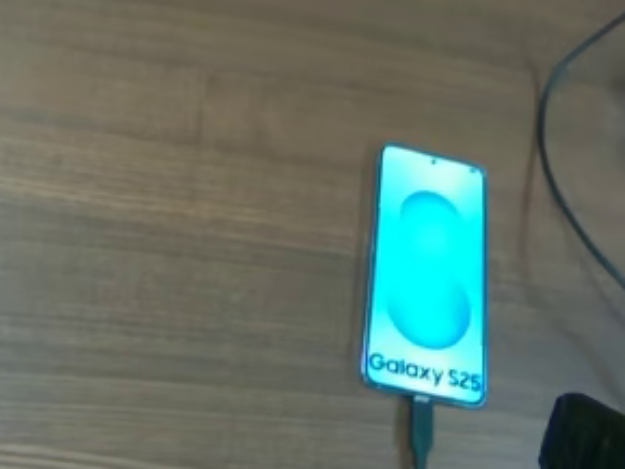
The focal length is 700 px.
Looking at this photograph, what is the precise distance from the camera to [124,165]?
38.0 cm

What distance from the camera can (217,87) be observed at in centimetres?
41.8

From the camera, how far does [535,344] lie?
0.432 meters

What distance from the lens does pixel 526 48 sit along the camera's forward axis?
517mm

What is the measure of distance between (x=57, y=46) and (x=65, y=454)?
22.7cm

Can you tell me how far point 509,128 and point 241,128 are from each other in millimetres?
186

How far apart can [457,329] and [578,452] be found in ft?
1.039

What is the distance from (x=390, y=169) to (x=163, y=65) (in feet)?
0.494

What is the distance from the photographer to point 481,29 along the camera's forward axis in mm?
510

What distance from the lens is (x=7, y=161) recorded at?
35.7 cm

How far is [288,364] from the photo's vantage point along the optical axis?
0.375 meters

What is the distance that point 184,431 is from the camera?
1.131 ft

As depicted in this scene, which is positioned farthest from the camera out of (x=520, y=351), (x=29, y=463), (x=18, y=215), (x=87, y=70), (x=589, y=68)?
(x=589, y=68)

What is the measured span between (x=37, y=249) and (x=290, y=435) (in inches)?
6.30

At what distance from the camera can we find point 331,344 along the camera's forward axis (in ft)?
1.271

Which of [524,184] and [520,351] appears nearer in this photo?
[520,351]

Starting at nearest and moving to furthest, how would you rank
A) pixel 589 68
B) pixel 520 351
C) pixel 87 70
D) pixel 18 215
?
1. pixel 18 215
2. pixel 87 70
3. pixel 520 351
4. pixel 589 68

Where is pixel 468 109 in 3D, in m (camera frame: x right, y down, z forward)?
(0.101, -0.084, 0.478)

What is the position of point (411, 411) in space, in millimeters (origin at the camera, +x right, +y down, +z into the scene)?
(51, 93, 388)

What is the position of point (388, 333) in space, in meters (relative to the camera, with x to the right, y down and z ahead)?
(0.039, 0.053, 0.393)

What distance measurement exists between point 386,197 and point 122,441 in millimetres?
202

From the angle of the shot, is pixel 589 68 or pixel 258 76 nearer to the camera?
pixel 258 76

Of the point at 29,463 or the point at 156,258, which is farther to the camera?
the point at 156,258
